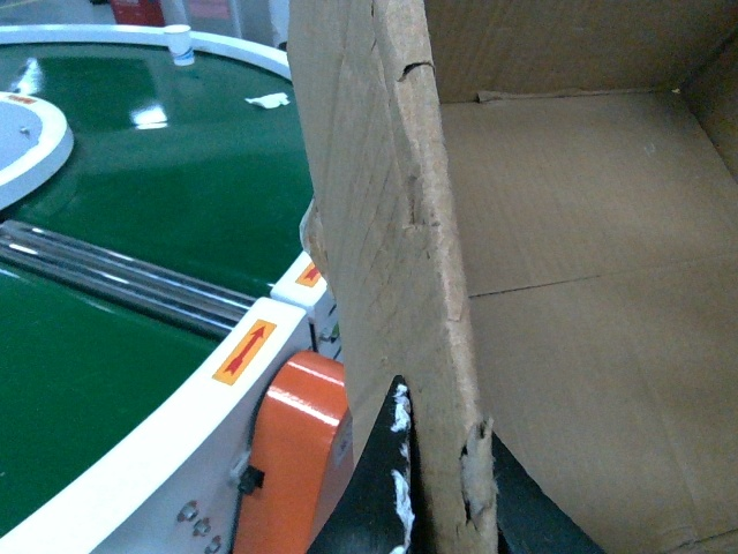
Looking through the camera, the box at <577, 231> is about 31.1 centimeters away.
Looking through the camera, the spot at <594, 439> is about 25.0 centimeters away.
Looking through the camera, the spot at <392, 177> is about 8.8 centimeters away.
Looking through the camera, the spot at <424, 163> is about 7.5 centimeters away.
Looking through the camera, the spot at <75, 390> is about 48.8 centimeters away.
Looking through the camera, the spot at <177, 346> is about 53.6 centimeters away.
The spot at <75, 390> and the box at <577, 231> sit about 50.6 centimeters from each other.
